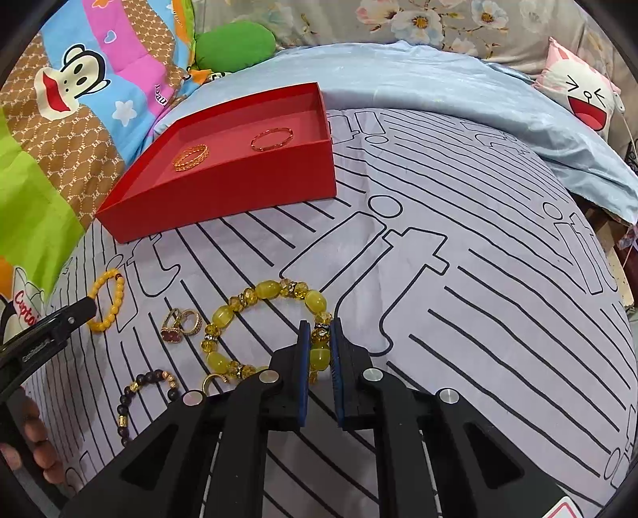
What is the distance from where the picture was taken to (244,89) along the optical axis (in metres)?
0.384

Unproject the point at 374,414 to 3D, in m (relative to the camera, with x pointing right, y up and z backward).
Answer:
(0.017, -0.046, -0.067)

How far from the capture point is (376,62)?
1.504 feet

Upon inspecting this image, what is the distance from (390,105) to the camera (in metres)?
0.299

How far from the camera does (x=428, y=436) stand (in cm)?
6.3

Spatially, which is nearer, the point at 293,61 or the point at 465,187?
the point at 465,187

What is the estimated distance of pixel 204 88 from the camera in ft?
1.744

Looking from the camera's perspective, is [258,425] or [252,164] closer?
[258,425]

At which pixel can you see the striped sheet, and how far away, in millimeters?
(479, 279), 130 millimeters

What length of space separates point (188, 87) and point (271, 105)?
48.5 centimetres

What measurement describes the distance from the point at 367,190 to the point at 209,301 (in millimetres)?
145

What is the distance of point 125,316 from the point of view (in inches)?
5.98

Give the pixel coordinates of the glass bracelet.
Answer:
(271, 331)

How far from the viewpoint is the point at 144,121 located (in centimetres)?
35.2

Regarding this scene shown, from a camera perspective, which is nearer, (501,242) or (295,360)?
(295,360)

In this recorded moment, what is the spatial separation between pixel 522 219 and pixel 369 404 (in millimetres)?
194

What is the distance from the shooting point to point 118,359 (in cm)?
13.0

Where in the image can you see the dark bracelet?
[140, 395]

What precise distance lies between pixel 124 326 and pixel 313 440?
163mm

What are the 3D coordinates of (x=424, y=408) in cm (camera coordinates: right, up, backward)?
(3.4, -4.6, -6.7)
